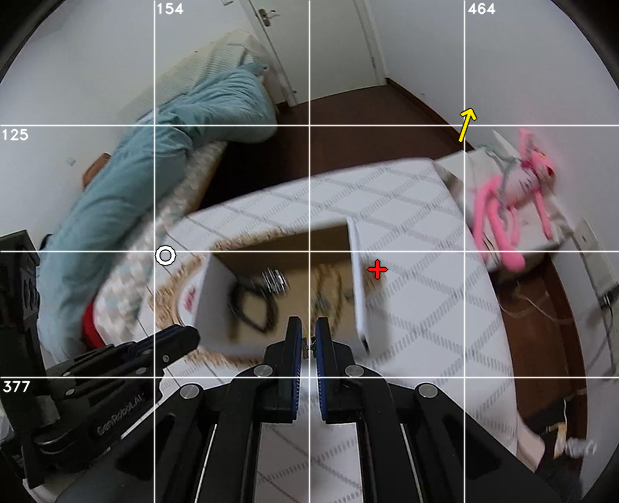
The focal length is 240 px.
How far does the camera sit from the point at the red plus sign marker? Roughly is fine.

275 millimetres

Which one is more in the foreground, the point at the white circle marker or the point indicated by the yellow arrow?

the point at the white circle marker

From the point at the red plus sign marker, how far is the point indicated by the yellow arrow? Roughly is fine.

1006 millimetres

